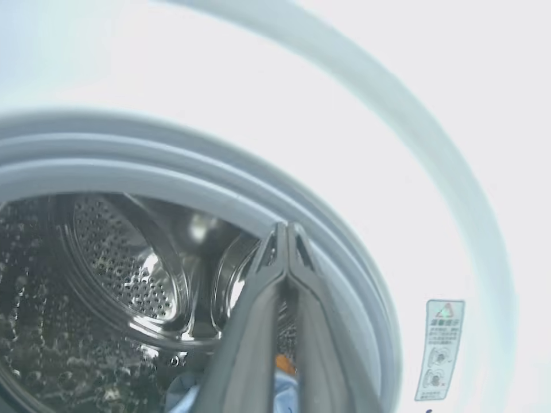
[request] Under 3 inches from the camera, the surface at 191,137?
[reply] no
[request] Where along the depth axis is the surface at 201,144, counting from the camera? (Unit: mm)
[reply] approx. 161 millimeters
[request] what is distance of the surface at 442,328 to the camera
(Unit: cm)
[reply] approx. 20.1 centimeters
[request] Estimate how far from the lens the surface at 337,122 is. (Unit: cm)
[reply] approx. 16.8 centimeters
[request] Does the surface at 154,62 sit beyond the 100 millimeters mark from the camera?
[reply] yes
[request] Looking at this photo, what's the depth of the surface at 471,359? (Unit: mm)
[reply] approx. 191 millimeters
